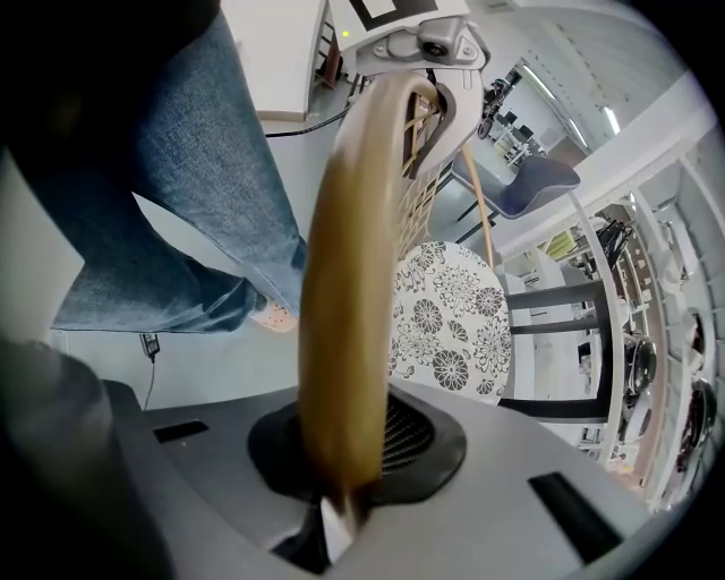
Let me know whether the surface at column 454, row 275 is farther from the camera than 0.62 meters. no
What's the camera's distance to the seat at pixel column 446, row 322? 35.5 centimeters
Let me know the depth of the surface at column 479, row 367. 33.6 centimeters
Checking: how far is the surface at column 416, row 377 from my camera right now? 28.6 centimeters
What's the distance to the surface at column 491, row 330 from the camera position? 37.5 centimeters
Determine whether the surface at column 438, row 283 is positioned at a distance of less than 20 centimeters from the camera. no
